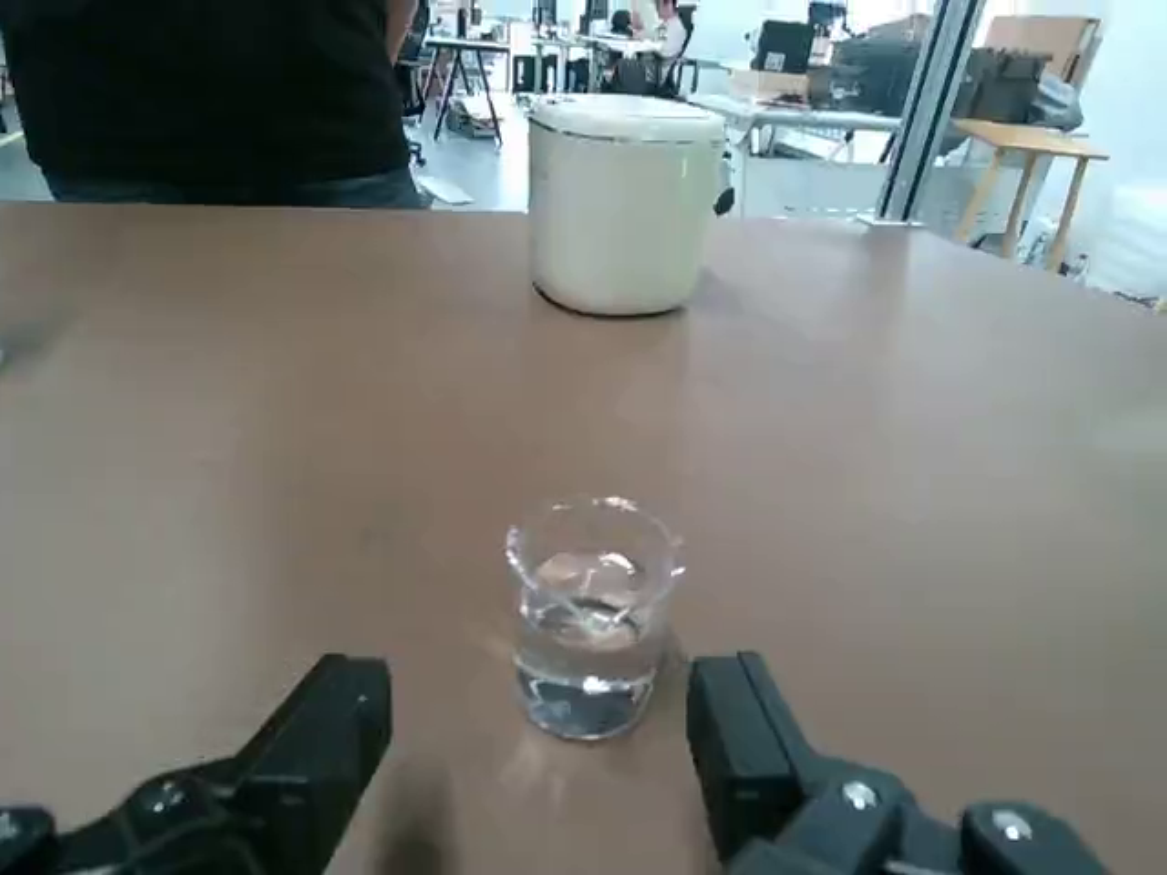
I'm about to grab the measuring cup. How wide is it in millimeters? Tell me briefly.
About 44 millimetres.
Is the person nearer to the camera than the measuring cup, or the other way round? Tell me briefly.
Closer: the measuring cup
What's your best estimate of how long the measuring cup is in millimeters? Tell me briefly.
Roughly 73 millimetres at its longest.
